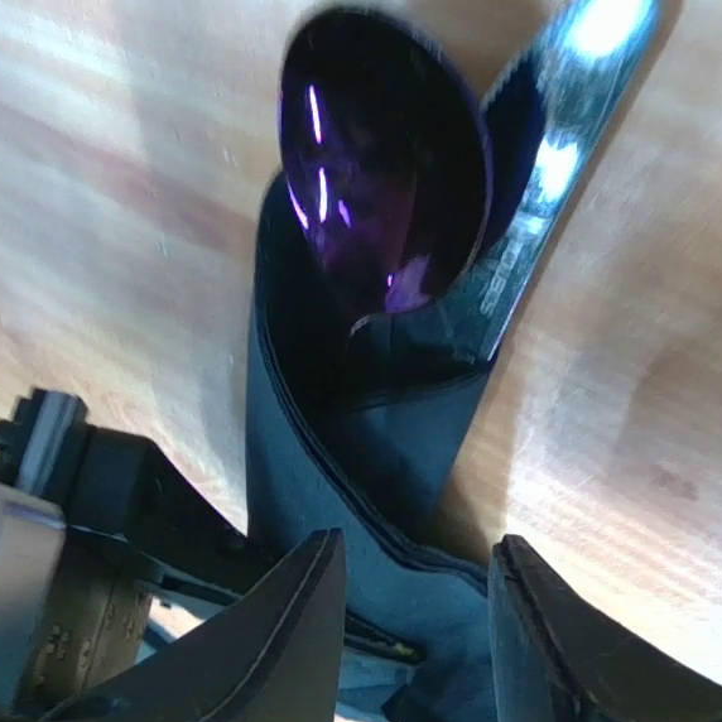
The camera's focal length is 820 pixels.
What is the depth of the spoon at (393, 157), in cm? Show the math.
Real size ~ 3.3 cm
Edges: (282, 168), (489, 149)
Size in the image = sqrt((489 - 282)**2 + (168 - 149)**2) = 208 px
Distance from the camera = focal length * real size / size in the image = 820 * 3.3 / 208 = 13.0 cm
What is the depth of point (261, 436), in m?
0.203
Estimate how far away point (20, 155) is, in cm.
21.3
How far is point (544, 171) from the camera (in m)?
0.123
